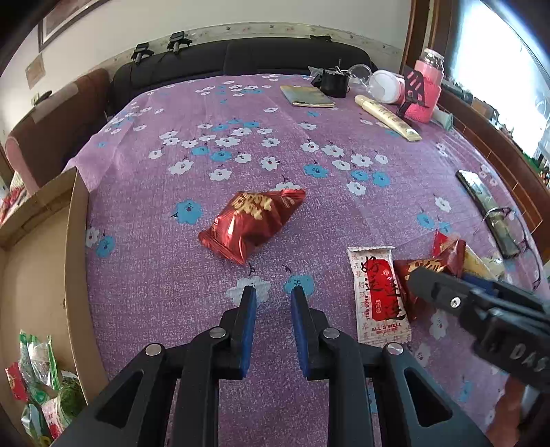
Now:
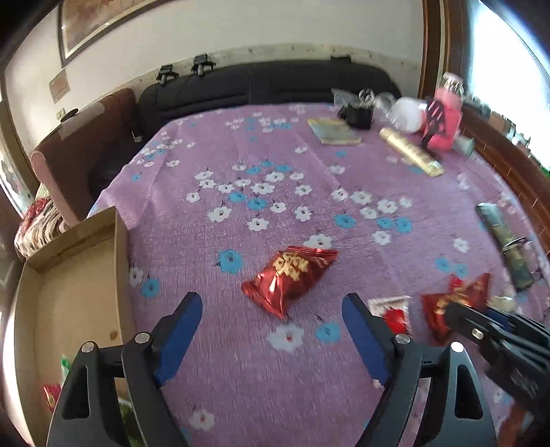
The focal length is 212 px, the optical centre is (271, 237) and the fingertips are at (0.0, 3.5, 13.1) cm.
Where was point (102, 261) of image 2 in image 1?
[61, 227]
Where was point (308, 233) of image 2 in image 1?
[275, 181]
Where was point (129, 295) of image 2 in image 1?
[84, 257]
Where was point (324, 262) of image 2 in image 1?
[291, 202]
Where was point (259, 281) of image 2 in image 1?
[217, 225]
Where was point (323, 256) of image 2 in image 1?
[289, 196]
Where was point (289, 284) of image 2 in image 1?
[249, 224]
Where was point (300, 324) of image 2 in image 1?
[265, 276]
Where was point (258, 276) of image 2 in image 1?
[216, 220]
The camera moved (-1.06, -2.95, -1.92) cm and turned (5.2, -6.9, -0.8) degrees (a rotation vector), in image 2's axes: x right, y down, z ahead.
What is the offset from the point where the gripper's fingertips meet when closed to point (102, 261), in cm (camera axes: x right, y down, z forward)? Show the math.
Same point in image 1: (61, 227)
Lens distortion: too large to triangulate
Depth by eye ≈ 19.1 cm
Right of the camera ≈ -20.2 cm
Down from the camera ≈ 2.9 cm
Offset = (right, down, depth) - fingertips = (-20.2, 2.9, 19.1) - (0.0, 3.5, 13.1) = (-20.2, -0.6, 6.0) cm
Between the fingers? no
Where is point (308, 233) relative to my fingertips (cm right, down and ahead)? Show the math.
Same point in image 1: (275, 181)
Lens distortion: small
Corrected for the turn = (275, 181) rotated by (-5.2, 6.9, 0.8) degrees = (301, 201)
Disparity in y = 201 - 233 = -32 px
Pixels from centre = 201 - 237 = -36 px
Depth = (focal length × move down - pixels from centre × move ahead) / disparity = (212 × (-2.95) - (-36) × (-1.92)) / (-32) = (-625.4 - 69.12) / (-32) = -694.52 / (-32) = 21.7 cm
Right of the camera = (x - centre x) × depth / focal length = (308 - 271) × 21.7 / 212 = 3.8 cm
Down from the camera = (y - centre y) × depth / focal length = (233 - 237) × 21.7 / 212 = -0.4 cm
Offset = (right, down, depth) - fingertips = (3.8, -0.4, 21.7) - (0.0, 3.5, 13.1) = (3.8, -3.9, 8.6) cm
Between the fingers? no
